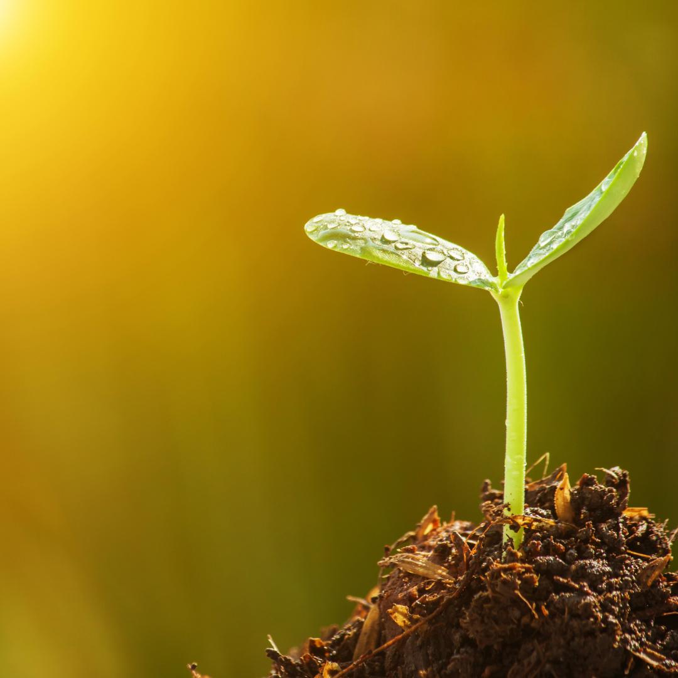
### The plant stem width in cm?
0.3 cm

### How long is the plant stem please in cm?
3.9 cm

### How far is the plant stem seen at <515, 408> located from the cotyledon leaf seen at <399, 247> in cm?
3.0 cm

